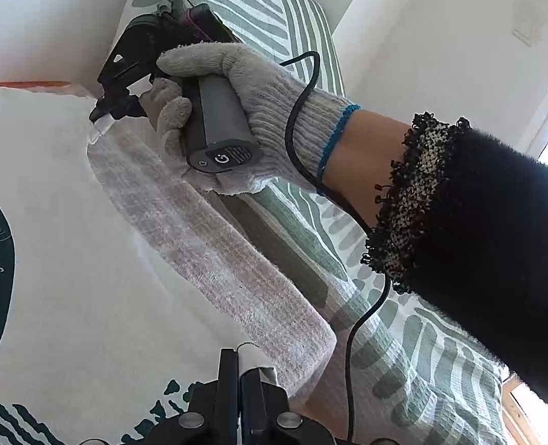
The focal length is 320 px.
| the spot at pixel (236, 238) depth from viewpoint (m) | 0.28 |
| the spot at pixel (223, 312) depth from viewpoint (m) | 0.20 |
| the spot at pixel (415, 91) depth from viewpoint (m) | 0.94 |
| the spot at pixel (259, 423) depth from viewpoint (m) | 0.07 |
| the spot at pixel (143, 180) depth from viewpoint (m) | 0.29 |
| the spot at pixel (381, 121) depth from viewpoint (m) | 0.15 |
